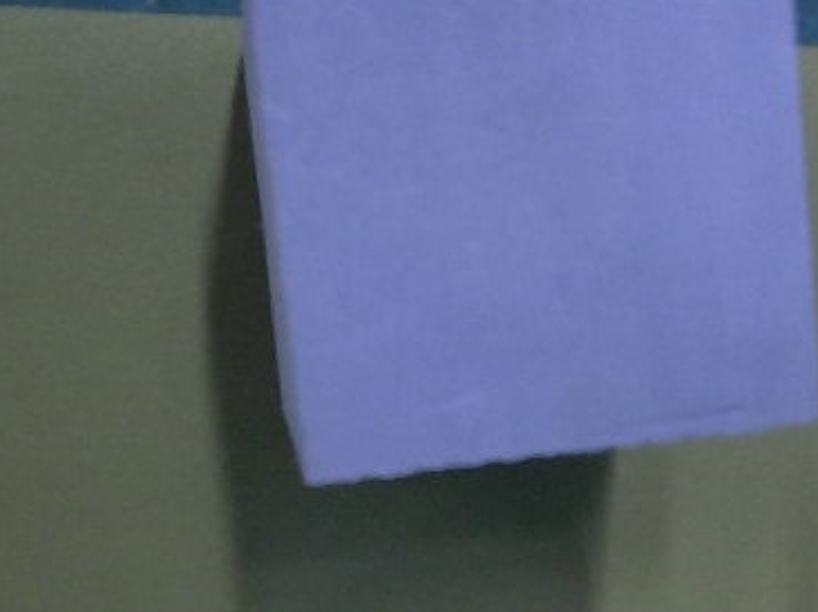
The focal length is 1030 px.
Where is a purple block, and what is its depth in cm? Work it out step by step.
Pixel: (528, 144)
Endpoints: (262, 209), (801, 164)
Apparent size = √((801 − 262)² + (209 − 164)²) = 541 px
Actual size ≈ 6.0 cm
Depth = focal length × actual size ÷ apparent size = 1030 × 6.0 ÷ 541 = 11.4 cm
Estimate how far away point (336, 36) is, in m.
0.11
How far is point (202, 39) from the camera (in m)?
0.17
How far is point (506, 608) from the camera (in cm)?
17.8
